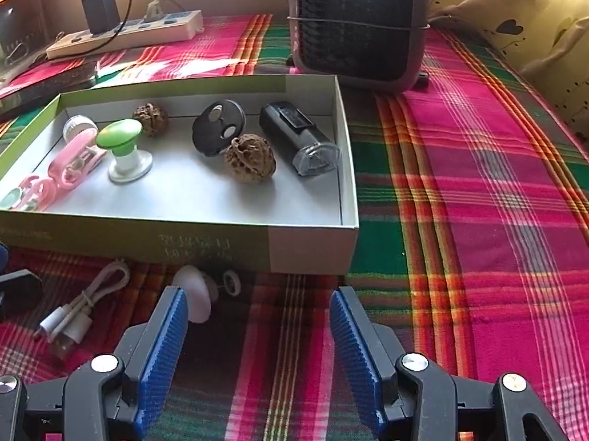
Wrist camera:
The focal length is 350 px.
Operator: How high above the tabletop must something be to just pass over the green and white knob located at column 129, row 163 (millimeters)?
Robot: approx. 34mm
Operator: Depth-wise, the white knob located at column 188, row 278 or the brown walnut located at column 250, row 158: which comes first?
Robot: the white knob
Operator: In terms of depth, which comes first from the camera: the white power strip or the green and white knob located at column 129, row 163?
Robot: the green and white knob
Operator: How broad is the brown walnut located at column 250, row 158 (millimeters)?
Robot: approx. 27mm
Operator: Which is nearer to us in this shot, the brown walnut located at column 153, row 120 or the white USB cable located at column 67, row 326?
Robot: the white USB cable
